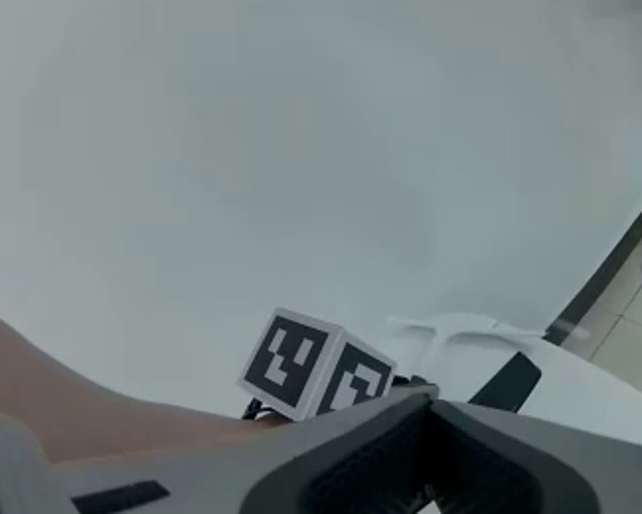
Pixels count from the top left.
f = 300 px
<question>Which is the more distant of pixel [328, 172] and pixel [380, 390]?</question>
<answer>Pixel [328, 172].</answer>
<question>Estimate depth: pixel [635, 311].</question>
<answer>578 mm.</answer>
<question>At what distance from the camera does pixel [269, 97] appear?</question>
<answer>420 mm.</answer>
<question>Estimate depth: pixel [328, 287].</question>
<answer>512 mm.</answer>
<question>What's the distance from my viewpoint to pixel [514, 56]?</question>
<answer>458 mm.</answer>
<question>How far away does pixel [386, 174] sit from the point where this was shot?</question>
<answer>481 mm.</answer>
